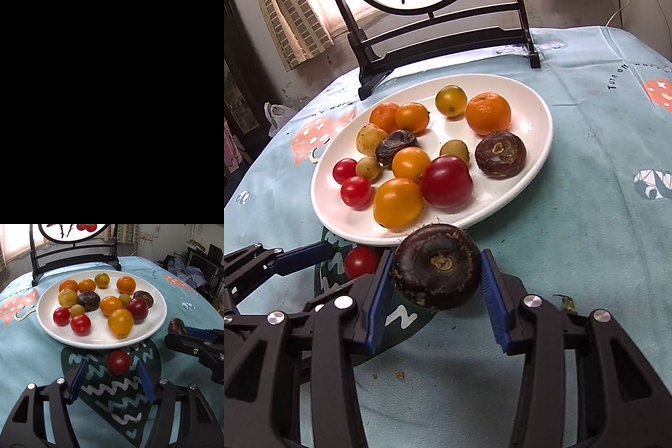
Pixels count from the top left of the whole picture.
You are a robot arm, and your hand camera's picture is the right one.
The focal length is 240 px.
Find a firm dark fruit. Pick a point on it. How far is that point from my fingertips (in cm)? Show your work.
Where the fingertips would meet: pixel (441, 262), depth ≈ 12.9 cm
Firm dark fruit: pixel (437, 273), depth ≈ 10.5 cm
Forward = object depth − fingertip depth = 10.5 − 12.9 = -2.4 cm
Right of the fingertips ≈ -0.2 cm
Down from the fingertips ≈ -0.2 cm
Straight-line distance = √(forward² + right² + down²) = √((-2.4)² + (-0.2)² + (-0.2)²) = 2.4 cm
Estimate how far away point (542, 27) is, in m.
0.76
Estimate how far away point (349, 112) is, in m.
0.41
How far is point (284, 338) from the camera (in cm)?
5.5
